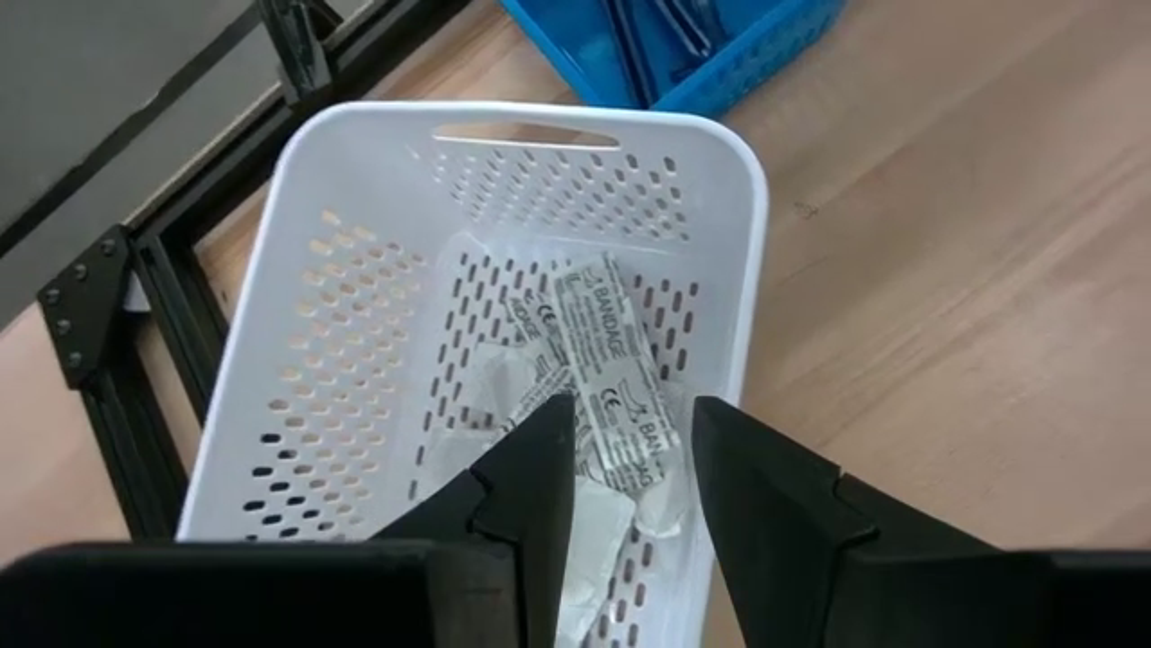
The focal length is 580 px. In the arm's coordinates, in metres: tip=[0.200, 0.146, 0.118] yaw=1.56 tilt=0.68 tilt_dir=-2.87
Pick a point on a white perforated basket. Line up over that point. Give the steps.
White perforated basket: at (324, 308)
Where the gripper would land: (674, 466)
Error right in the image ≈ -0.115 m
Error up in the image ≈ 0.052 m
Image right, in the arm's axes = (cos(yaw), sin(yaw)) = (cos(1.56), sin(1.56)) = (0.011, 1.000)
Image up, in the arm's axes = (-sin(yaw), cos(yaw)) = (-1.000, 0.011)
Move = error right × image right + error up × image up = -0.115 × (0.011, 1.000) + 0.052 × (-1.000, 0.011) = (-0.053, -0.114) m
Target = tip + move = (0.200, 0.146) + (-0.053, -0.114) = (0.147, 0.032) m
Length of the move = √((-0.053)² + (-0.114)²) = 0.126 m
Lined up before the move (within 0.02 m)? 0.126 ≥ 0.02, so no
